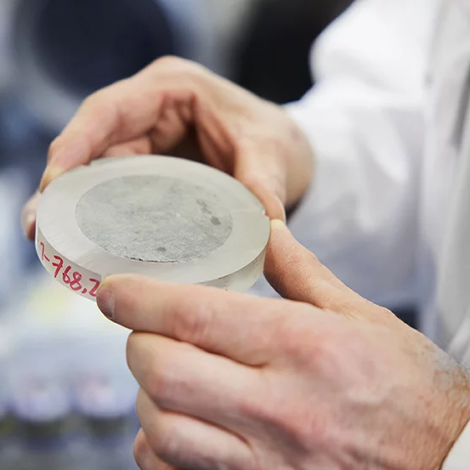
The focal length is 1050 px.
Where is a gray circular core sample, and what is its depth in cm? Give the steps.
Pixel: (154, 219)
Edge pixels: (76, 211), (232, 226)
Apparent size = √((232 - 76)² + (226 - 211)²) = 157 px
True size ≈ 6.4 cm
Distance = focal length · true size / apparent size = 1050 · 6.4 / 157 = 42.8 cm
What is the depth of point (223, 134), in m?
0.54
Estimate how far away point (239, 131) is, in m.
0.53
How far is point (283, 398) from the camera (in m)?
0.37
